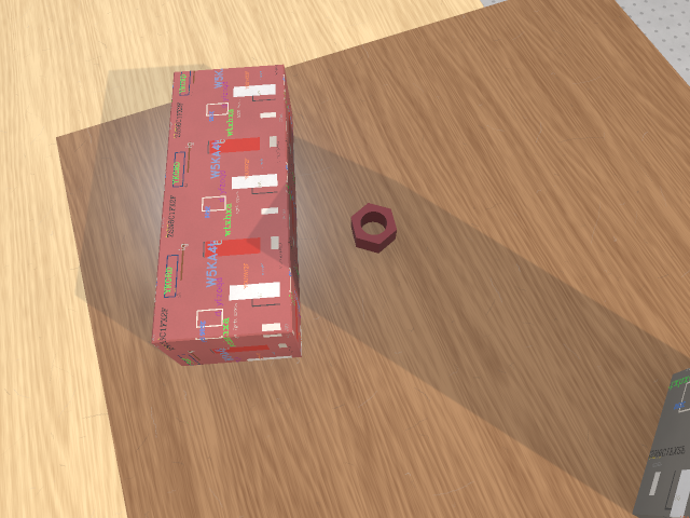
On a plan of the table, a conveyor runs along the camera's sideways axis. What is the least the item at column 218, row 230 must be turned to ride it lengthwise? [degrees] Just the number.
86
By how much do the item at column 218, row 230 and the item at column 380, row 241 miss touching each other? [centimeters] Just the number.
3.5
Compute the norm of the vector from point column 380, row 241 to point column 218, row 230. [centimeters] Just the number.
9.6
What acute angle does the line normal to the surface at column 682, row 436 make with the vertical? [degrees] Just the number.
90
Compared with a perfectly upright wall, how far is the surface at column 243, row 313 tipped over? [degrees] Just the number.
90
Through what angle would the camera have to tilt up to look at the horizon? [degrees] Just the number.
66
